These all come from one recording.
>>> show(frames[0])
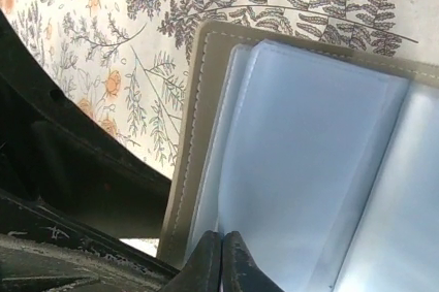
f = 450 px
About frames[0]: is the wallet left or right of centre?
Right.

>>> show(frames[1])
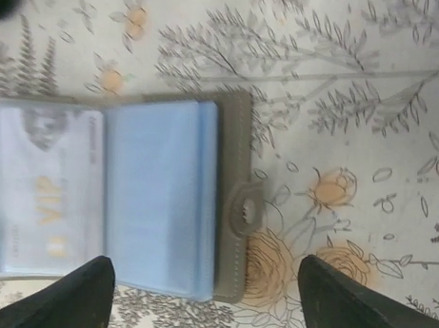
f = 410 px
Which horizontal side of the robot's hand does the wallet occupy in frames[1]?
Left.

